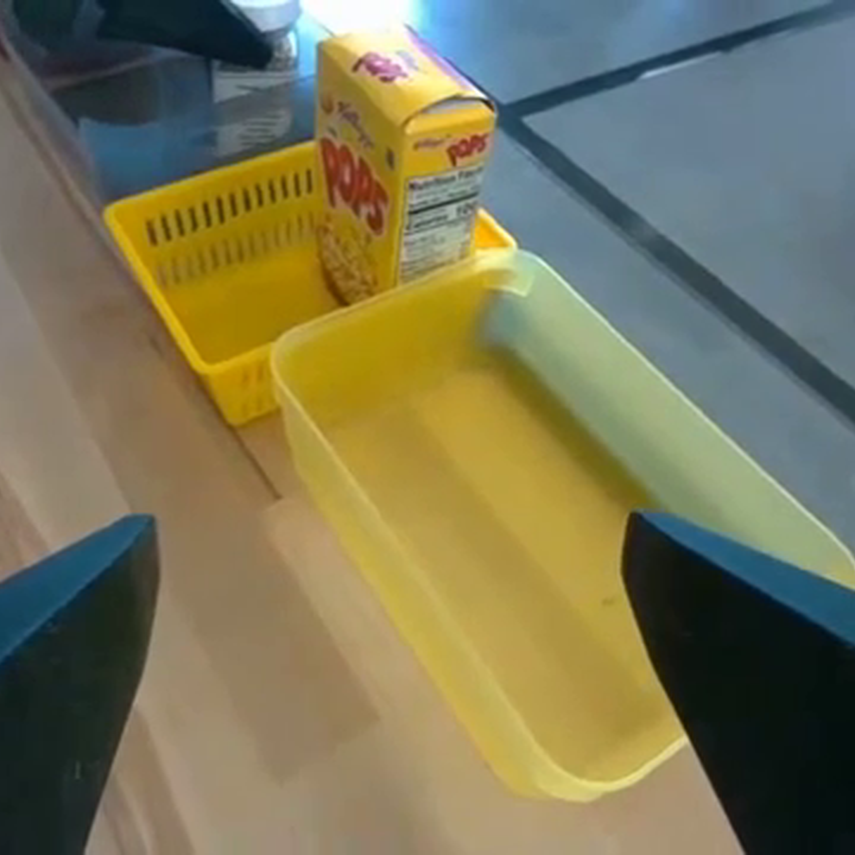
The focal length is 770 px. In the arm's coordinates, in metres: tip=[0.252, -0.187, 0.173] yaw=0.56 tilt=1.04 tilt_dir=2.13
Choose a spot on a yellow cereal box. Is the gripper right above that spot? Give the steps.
Yellow cereal box: pixel (402, 162)
Going straight down, the gripper lands at: (365, 827)
Gap right in the image: about 0.013 m
Gap up in the image: about 0.196 m
Image right, in the arm's axes = (cos(yaw), sin(yaw)) = (cos(0.56), sin(0.56)) = (0.847, 0.531)
Image up, in the arm's axes = (-sin(yaw), cos(yaw)) = (-0.531, 0.847)
Move = gap right * image right + gap up * image up = 0.013 * (0.847, 0.531) + 0.196 * (-0.531, 0.847) = (-0.093, 0.173) m
Goal = tip + move = (0.252, -0.187) + (-0.093, 0.173) = (0.159, -0.014) m
Length of the move = sqrt((-0.093)^2 + 0.173^2) = 0.196 m
Lined up (within 0.02 m)? 0.196 >= 0.02, so no
